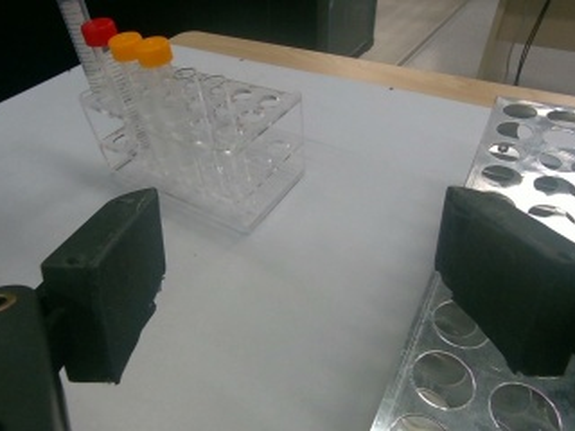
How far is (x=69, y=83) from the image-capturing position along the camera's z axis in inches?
19.18

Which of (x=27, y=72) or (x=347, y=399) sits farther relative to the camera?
(x=27, y=72)

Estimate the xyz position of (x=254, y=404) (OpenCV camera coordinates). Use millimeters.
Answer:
(-17, 95, 195)

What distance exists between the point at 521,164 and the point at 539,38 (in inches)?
53.90

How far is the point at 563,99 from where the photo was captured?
0.425 metres

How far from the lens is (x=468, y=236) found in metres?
0.091

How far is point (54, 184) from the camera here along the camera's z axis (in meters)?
0.335

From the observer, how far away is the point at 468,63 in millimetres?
2046

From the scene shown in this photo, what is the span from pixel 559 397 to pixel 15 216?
36.1cm

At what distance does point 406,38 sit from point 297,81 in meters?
2.200

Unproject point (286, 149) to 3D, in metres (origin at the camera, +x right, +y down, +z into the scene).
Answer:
(-0.001, -0.050, 0.297)

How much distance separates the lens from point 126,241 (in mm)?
78

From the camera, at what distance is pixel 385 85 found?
1.558 ft

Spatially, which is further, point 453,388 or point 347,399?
point 347,399

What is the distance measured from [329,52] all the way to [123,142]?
1509 millimetres

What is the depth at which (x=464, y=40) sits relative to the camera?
227.2 centimetres

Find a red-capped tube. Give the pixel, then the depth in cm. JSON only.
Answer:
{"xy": [97, 29], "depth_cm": 24.1}

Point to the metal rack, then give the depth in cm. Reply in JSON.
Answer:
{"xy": [559, 171], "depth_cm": 19.9}
